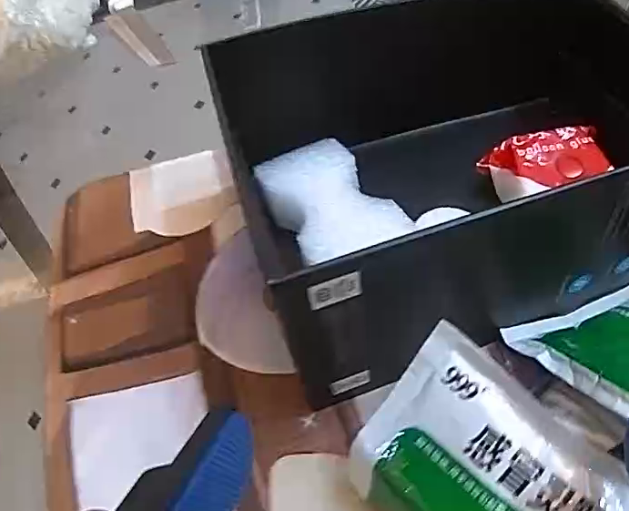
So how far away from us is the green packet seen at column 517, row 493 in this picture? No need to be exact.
It's 12 cm away.

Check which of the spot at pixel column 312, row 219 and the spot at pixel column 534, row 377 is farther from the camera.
Probably the spot at pixel column 312, row 219.

